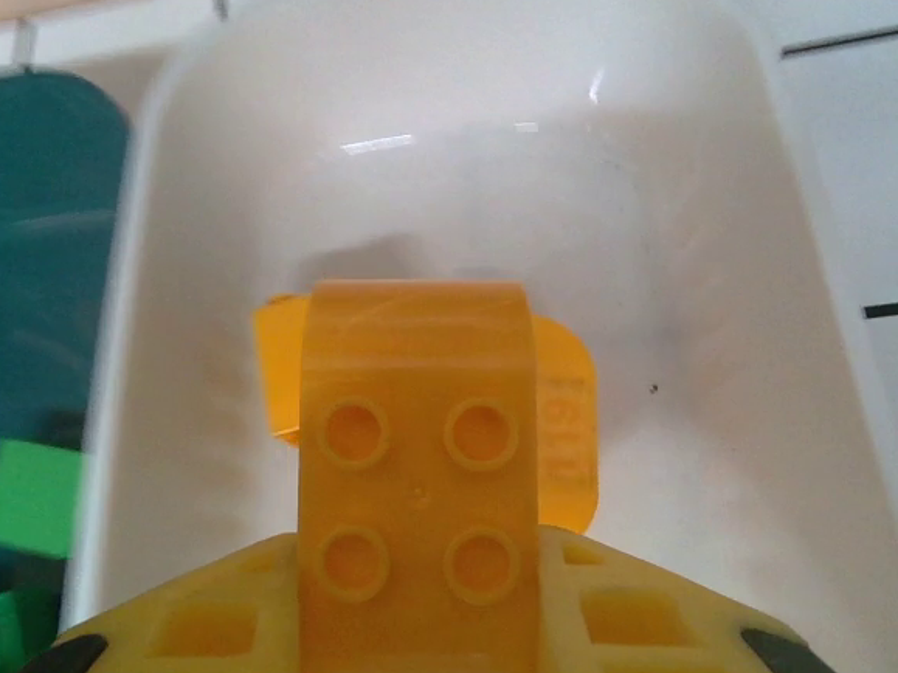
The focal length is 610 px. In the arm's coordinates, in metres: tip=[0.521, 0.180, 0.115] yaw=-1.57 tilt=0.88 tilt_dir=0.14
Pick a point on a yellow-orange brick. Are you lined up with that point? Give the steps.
Yellow-orange brick: at (417, 476)
Where the gripper would land if it went straight down: (414, 569)
Error right in the image ≈ 0.006 m
Error up in the image ≈ 0.008 m
Image right, in the arm's axes = (cos(yaw), sin(yaw)) = (cos(-1.57), sin(-1.57)) = (0.001, -1.000)
Image up, in the arm's axes = (-sin(yaw), cos(yaw)) = (1.000, 0.001)
Move = error right × image right + error up × image up = 0.006 × (0.001, -1.000) + 0.008 × (1.000, 0.001) = (0.008, -0.006) m
New position = tip + move = (0.521, 0.180) + (0.008, -0.006) = (0.529, 0.174) m
Distance to move = √(0.008² + (-0.006)²) = 0.010 m
Lined up (within 0.02 m)? 0.010 < 0.02, so yes
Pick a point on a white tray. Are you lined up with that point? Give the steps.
White tray: at (681, 197)
Where the gripper would land if it went straight down: (414, 569)
Error right in the image ≈ 0.074 m
Error up in the image ≈ 0.109 m
Image right, in the arm's axes = (cos(yaw), sin(yaw)) = (cos(-1.57), sin(-1.57)) = (0.001, -1.000)
Image up, in the arm's axes = (-sin(yaw), cos(yaw)) = (1.000, 0.001)
Move = error right × image right + error up × image up = 0.074 × (0.001, -1.000) + 0.109 × (1.000, 0.001) = (0.109, -0.074) m
New position = tip + move = (0.521, 0.180) + (0.109, -0.074) = (0.630, 0.106) m
Distance to move = √(0.109² + (-0.074)²) = 0.132 m
Lined up (within 0.02 m)? 0.132 ≥ 0.02, so no
